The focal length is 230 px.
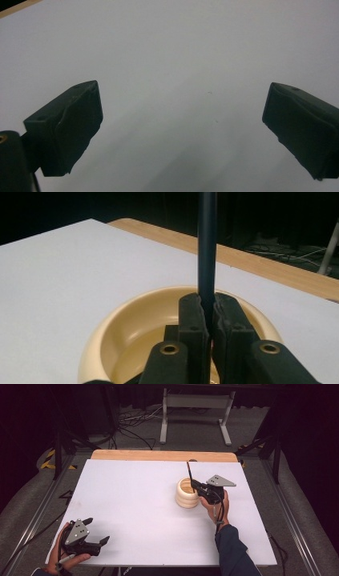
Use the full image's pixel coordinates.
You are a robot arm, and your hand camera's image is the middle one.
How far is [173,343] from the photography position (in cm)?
7.4

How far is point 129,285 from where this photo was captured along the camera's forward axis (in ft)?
1.095

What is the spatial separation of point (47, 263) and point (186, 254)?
23.6 centimetres

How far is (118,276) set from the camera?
353 millimetres

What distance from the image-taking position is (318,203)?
63.61 inches

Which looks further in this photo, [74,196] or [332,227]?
[332,227]

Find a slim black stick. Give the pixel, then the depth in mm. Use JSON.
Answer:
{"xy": [206, 240], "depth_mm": 102}

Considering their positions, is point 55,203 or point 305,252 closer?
point 55,203

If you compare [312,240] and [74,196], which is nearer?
[74,196]

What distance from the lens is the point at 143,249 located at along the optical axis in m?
0.426

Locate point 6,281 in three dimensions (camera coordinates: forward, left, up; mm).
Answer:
(362, 243, 10)

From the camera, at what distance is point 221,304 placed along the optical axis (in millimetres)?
99

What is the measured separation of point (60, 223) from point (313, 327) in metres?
1.095

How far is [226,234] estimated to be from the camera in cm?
153.7

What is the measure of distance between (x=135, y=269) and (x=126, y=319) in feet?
0.789

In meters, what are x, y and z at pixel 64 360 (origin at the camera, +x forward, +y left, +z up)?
(0.229, 0.102, -0.071)

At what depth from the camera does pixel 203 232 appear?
10.2cm

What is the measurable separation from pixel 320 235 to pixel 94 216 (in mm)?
1634
